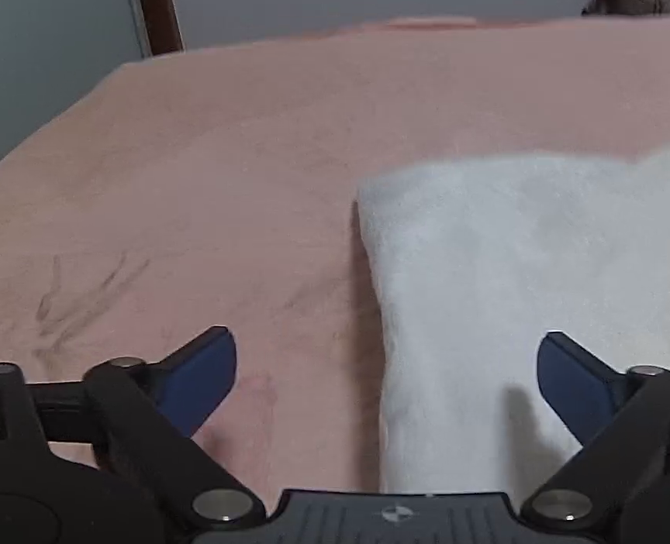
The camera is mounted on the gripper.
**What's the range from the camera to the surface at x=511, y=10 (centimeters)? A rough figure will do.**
Maybe 126 cm.

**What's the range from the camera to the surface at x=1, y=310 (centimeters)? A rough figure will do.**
Maybe 28 cm.

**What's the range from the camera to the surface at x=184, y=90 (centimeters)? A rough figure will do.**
Maybe 51 cm.

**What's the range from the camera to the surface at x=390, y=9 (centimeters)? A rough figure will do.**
Maybe 132 cm.

